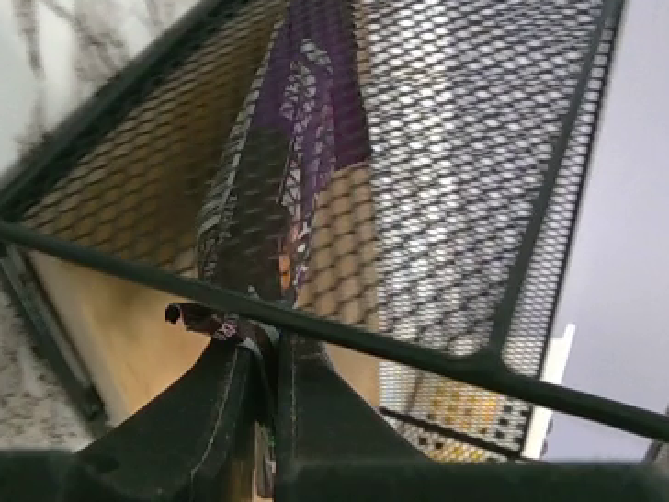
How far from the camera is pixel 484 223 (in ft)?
0.40

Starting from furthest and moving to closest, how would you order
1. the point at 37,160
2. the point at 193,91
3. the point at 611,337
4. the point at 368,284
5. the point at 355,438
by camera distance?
the point at 611,337 → the point at 193,91 → the point at 37,160 → the point at 368,284 → the point at 355,438

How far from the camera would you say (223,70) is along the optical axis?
163 millimetres

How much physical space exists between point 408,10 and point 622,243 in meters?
0.40

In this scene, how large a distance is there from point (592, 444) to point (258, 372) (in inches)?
33.12

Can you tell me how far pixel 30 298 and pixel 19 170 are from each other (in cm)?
2.7

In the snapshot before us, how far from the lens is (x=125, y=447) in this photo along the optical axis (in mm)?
80

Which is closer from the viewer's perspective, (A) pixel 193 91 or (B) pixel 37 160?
(B) pixel 37 160

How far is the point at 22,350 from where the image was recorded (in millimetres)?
153

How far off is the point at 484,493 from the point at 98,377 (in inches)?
5.73

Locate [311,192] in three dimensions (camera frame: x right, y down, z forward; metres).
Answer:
(-0.004, -0.011, 0.130)

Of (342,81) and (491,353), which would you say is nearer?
(491,353)

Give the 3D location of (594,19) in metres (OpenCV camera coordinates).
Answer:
(0.059, -0.053, 0.166)

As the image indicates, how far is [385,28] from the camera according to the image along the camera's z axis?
17.1 centimetres

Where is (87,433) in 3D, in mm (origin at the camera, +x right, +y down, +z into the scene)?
(-64, 47, 183)

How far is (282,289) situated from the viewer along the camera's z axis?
0.11m

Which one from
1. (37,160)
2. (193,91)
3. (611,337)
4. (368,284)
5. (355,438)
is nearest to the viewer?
(355,438)

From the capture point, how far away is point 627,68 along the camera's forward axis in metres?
0.39

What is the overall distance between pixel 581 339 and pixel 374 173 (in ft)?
1.95

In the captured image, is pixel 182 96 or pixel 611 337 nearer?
pixel 182 96

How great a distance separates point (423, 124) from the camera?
0.14 m

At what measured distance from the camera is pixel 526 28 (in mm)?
165

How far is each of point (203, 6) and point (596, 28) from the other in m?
0.09
